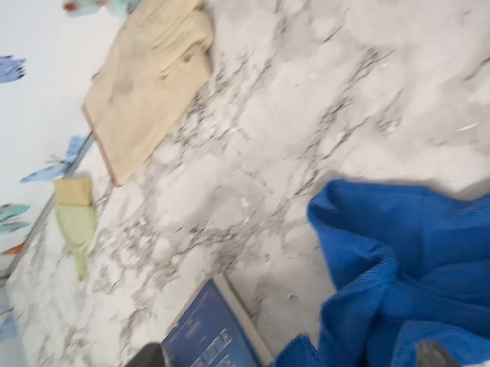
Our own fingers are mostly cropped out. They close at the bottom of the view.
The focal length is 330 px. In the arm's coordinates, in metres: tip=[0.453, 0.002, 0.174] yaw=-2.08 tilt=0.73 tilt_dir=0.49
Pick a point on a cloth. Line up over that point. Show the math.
Cloth: at (444, 257)
Where the gripper would land: (423, 241)
Error right in the image ≈ 0.013 m
Error up in the image ≈ -0.007 m
Image right, in the arm's axes = (cos(yaw), sin(yaw)) = (cos(-2.08), sin(-2.08)) = (-0.487, -0.873)
Image up, in the arm's axes = (-sin(yaw), cos(yaw)) = (0.873, -0.487)
Move = error right × image right + error up × image up = 0.013 × (-0.487, -0.873) + (-0.007) × (0.873, -0.487) = (-0.012, -0.008) m
Goal = tip + move = (0.453, 0.002) + (-0.012, -0.008) = (0.441, -0.006) m
Distance to move = √((-0.012)² + (-0.008)²) = 0.014 m
Already lined up (within 0.02 m)? 0.014 < 0.02, so yes
